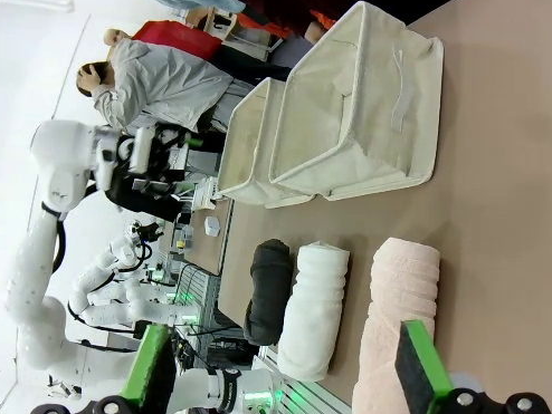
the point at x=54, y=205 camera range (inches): 28.1
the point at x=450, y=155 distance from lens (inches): 18.3
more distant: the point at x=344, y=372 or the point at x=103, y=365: point at x=103, y=365
